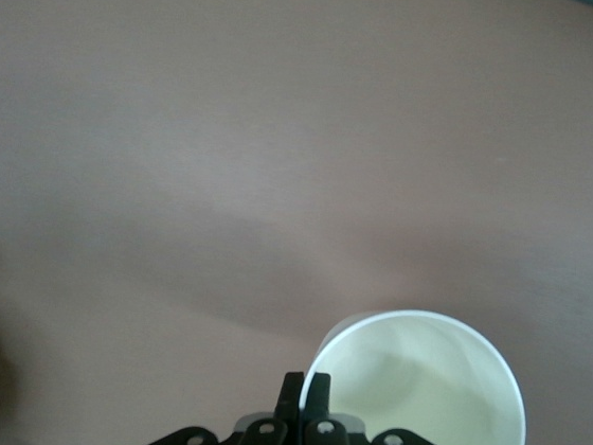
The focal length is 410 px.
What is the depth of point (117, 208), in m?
0.310
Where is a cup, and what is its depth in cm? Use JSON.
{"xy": [414, 370], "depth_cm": 21.2}
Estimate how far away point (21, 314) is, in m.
0.323
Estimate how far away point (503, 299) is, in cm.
29.8
